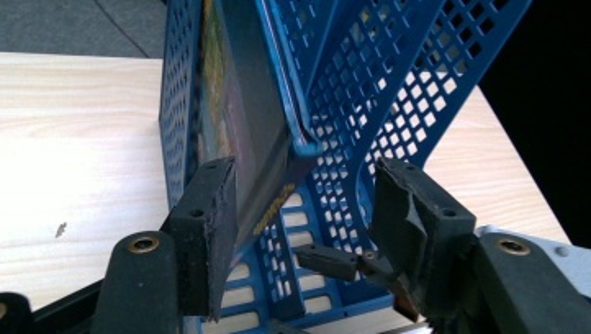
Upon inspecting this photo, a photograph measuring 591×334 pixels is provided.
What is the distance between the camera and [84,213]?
33.4cm

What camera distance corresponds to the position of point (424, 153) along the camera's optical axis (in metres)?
0.376

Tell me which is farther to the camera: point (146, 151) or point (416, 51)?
point (146, 151)

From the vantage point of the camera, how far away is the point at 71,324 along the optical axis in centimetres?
6.1

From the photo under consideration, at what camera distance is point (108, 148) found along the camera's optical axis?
373mm

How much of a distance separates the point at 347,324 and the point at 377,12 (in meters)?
0.308

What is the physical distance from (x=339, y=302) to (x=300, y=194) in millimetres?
129

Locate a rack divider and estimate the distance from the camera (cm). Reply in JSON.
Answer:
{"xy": [388, 77], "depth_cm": 29.6}

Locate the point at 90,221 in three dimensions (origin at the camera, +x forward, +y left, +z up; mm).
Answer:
(333, 199, -53)

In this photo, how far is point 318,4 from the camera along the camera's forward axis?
238 millimetres

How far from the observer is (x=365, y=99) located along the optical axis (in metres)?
0.328

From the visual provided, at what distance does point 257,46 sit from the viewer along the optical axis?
112 mm

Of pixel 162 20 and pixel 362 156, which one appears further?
pixel 162 20

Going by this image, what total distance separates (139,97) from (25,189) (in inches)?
6.20

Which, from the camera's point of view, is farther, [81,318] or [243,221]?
[243,221]

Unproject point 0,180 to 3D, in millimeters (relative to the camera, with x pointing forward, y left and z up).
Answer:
(319, 281, -13)

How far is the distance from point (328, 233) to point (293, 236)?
0.039m

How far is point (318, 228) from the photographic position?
41.4 cm
